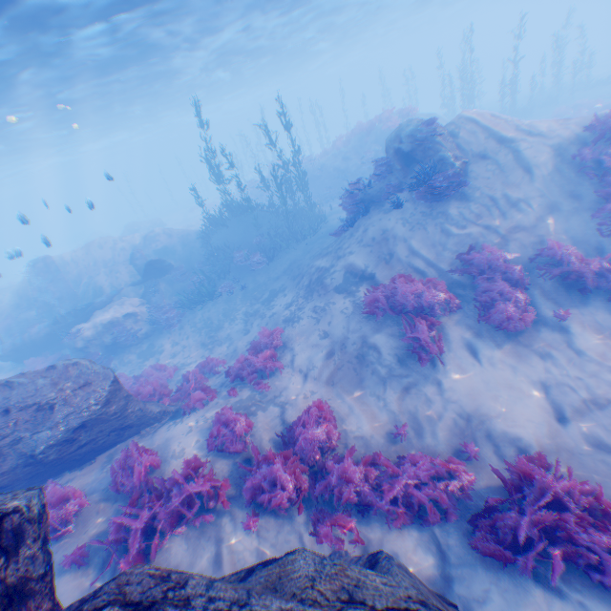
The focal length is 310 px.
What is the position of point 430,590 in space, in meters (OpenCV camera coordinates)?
(1.71, 3.91, 4.19)

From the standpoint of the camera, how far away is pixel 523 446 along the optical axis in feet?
20.7

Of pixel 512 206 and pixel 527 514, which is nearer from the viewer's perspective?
pixel 527 514

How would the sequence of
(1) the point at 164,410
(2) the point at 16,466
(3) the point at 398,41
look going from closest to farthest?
(2) the point at 16,466 < (1) the point at 164,410 < (3) the point at 398,41

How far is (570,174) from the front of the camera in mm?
9703

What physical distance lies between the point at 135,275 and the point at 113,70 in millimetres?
14186

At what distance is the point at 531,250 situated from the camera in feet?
29.5

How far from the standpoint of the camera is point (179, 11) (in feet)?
52.9

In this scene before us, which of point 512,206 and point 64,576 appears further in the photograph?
point 512,206

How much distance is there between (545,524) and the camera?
15.1 feet

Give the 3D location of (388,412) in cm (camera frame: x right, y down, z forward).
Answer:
(203, 265, 753)

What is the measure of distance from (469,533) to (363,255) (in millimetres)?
8547

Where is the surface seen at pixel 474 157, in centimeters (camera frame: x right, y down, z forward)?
(615, -539, 1109)

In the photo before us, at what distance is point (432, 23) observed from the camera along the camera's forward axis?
5356 cm

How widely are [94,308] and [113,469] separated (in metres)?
15.2

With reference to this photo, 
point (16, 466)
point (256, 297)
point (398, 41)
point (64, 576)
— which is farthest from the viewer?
point (398, 41)

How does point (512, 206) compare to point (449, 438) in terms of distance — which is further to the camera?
point (512, 206)

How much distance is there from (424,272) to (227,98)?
186 ft

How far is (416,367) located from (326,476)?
3.66 m

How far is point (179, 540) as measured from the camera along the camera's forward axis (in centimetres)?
548

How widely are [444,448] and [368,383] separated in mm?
2358

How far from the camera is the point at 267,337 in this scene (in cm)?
1159

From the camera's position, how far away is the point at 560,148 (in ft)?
32.8
